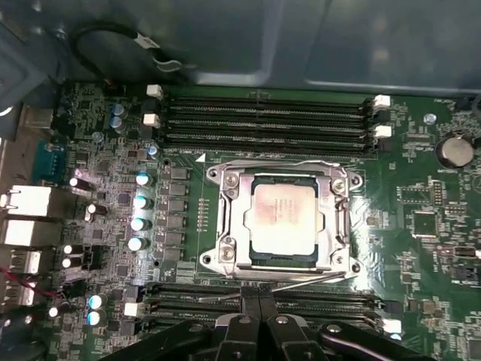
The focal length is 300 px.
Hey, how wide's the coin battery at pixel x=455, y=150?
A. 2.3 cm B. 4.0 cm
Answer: A. 2.3 cm
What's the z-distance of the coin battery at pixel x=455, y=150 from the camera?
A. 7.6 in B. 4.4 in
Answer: A. 7.6 in
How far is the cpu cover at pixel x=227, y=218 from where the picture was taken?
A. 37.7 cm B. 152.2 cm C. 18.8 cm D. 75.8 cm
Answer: C. 18.8 cm
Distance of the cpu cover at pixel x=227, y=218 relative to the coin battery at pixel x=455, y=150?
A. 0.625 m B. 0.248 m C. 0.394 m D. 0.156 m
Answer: D. 0.156 m
